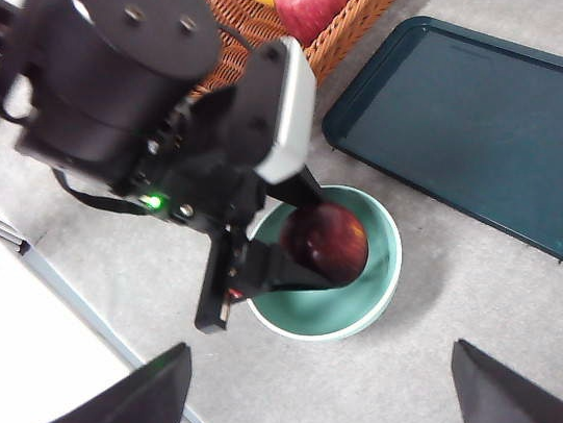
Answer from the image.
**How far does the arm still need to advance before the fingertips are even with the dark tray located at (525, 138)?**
286 millimetres

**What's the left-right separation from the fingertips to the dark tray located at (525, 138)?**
166 millimetres right

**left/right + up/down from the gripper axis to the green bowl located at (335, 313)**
10 millimetres right / 97 millimetres down

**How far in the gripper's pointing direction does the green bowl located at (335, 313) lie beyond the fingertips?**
193 millimetres

